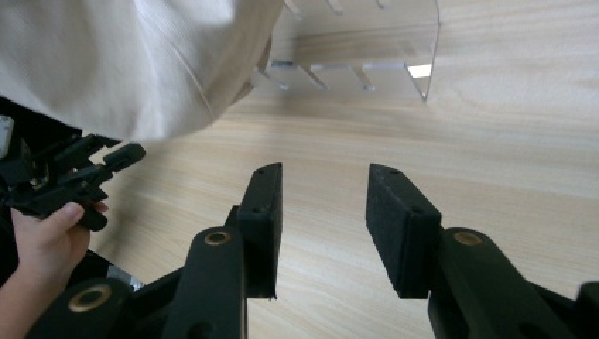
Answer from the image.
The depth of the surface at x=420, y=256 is 7.4cm.
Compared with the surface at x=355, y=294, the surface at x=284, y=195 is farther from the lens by 4.9cm.
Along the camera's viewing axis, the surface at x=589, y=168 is 17.9cm out.
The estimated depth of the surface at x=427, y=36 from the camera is 23.6cm.
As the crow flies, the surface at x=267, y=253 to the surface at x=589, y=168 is 20.8cm.
